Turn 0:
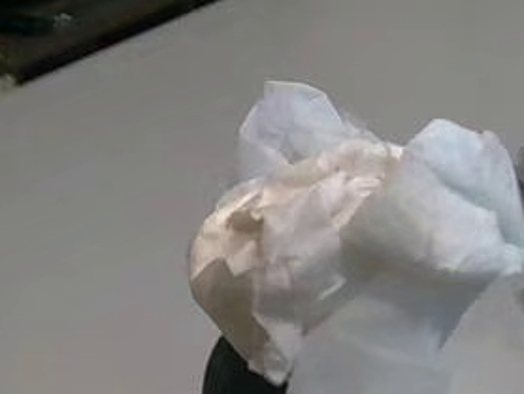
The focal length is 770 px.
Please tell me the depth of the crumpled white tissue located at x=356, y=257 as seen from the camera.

The depth is 6.7 cm.

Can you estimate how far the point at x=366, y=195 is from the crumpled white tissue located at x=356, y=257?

They're about 0.6 cm apart.

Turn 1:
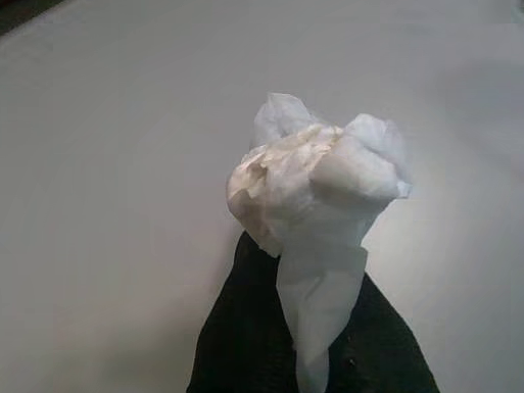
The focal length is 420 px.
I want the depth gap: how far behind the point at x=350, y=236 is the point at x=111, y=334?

Depth difference is 10.1 cm.

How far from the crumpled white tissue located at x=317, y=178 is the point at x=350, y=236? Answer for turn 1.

About 1.0 cm apart.

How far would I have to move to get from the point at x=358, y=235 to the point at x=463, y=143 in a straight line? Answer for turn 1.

That's roughly 16.9 cm.

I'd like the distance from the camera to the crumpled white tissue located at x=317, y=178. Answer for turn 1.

About 6.4 cm.

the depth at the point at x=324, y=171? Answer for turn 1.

Maybe 6.3 cm.

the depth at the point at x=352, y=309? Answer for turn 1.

6.6 cm from the camera.

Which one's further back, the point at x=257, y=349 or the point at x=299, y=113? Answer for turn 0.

It's the point at x=299, y=113.

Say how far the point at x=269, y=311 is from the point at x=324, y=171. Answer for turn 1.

About 2.3 cm, straight-line.

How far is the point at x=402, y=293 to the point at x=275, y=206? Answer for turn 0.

approx 1.6 cm

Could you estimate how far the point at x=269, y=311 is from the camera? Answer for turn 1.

Maybe 6.4 cm.

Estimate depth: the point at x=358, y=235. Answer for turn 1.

Around 6.5 cm.

